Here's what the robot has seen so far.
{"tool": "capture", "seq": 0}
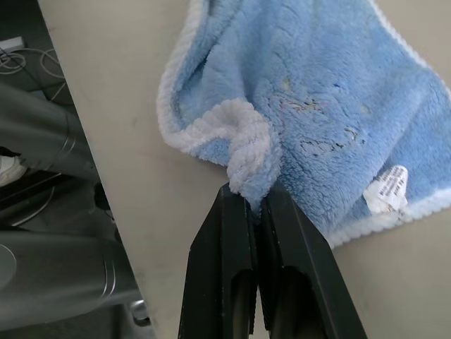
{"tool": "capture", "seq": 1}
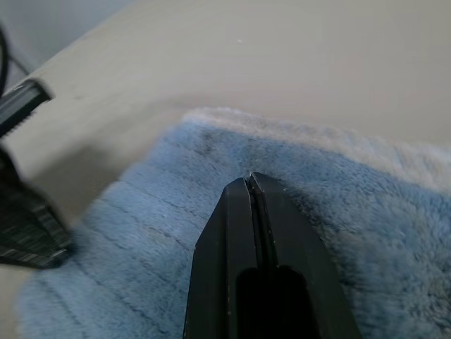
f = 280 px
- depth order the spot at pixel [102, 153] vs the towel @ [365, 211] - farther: the spot at pixel [102, 153]
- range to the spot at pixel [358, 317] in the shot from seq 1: 6.4 cm
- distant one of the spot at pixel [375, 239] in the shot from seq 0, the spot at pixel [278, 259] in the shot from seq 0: the spot at pixel [375, 239] in the shot from seq 0
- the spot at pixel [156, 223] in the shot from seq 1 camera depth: 10.1 cm
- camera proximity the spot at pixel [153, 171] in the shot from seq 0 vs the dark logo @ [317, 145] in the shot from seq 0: the dark logo @ [317, 145] in the shot from seq 0
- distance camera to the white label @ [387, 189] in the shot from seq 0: 11.9 cm
